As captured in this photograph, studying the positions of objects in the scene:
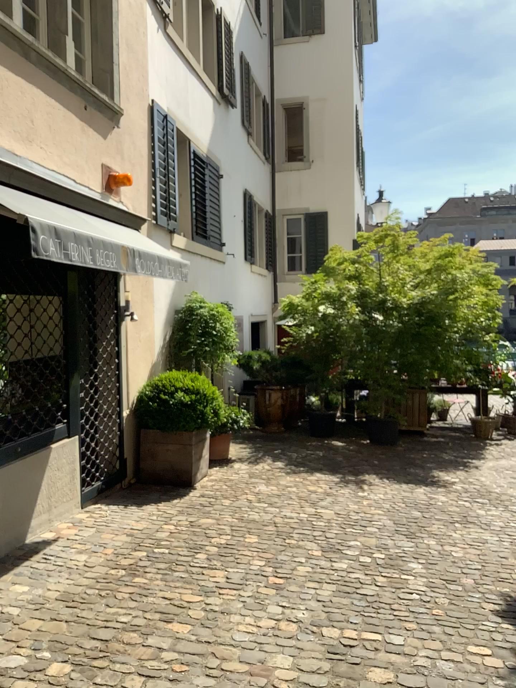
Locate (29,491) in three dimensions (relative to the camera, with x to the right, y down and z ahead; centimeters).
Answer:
(-166, 108, 417)

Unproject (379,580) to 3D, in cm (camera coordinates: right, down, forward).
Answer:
(75, 150, 361)

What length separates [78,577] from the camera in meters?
3.51

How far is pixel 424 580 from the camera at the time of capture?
3.65m

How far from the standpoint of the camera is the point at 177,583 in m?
3.44

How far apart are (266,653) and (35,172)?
11.1 ft

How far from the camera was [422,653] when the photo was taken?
2.76 metres

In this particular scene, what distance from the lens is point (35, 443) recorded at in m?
4.32

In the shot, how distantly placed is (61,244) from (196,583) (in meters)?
2.16

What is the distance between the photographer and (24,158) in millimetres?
3977

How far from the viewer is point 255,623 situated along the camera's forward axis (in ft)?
9.82

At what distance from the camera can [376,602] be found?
10.8ft

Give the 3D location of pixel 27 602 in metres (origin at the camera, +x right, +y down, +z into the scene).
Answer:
(-1.29, 1.44, 3.20)

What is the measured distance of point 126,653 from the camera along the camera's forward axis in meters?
2.68

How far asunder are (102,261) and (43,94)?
59.6 inches
